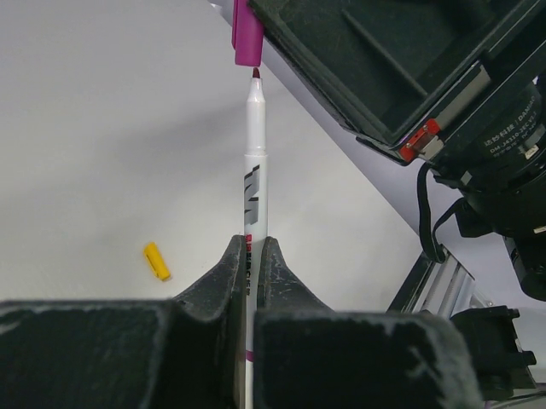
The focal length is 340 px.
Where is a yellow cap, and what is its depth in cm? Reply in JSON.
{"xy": [156, 262], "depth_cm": 34.5}
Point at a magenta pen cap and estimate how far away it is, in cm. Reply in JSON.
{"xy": [248, 33], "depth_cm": 13.2}
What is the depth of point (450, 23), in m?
0.14
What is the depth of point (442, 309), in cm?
55.7
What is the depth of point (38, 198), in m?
0.32
